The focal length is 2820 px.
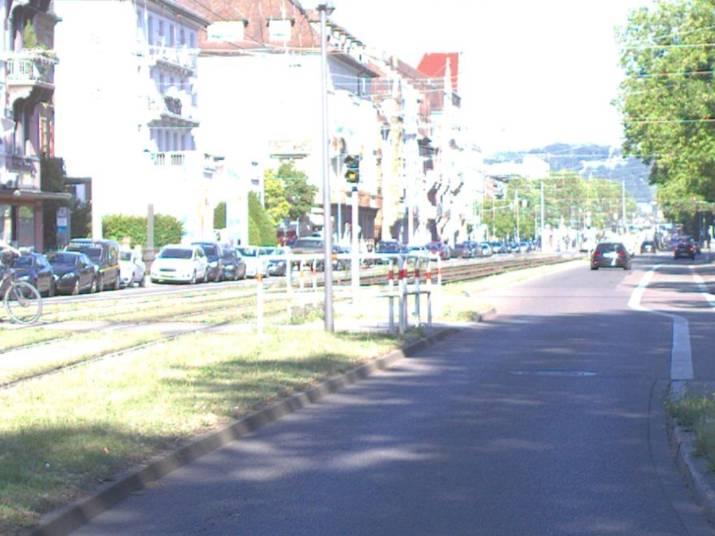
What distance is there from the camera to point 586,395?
89.9 ft

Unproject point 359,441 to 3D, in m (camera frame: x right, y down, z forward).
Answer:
(0.02, 1.31, 21.34)

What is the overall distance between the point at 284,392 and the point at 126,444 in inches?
252

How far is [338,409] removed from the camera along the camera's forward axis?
24.9 m

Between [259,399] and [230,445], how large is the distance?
336 centimetres

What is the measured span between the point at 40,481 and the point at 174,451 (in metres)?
2.93

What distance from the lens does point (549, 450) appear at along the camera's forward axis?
20.6 meters

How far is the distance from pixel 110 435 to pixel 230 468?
2.97 feet

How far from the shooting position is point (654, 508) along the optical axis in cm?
1658

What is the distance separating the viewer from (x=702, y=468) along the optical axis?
1917 centimetres

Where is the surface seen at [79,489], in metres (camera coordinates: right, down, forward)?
(-1.54, 1.22, 15.66)

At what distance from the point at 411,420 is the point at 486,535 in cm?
887

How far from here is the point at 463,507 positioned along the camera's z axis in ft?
54.1

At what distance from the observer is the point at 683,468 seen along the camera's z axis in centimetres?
1921

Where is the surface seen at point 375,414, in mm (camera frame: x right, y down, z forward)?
(153, 1256, 24330)

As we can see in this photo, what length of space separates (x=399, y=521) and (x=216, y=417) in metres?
5.57

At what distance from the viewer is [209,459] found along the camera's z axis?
63.0ft

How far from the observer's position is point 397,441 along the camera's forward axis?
70.2ft
